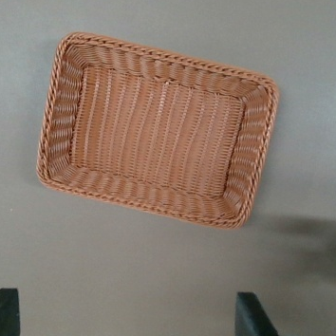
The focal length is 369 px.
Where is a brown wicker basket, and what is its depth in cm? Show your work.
Position in the image: (59, 122)
Endpoints: (46, 104), (264, 157)
Size in pixels = √((264 - 46)² + (157 - 104)²) = 224 px
Real size ≈ 34.3 cm
Depth = focal length × real size / size in pixels = 369 × 34.3 / 224 = 56.5 cm
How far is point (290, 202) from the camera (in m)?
0.64
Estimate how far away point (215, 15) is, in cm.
59.5
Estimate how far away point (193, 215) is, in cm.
58.2
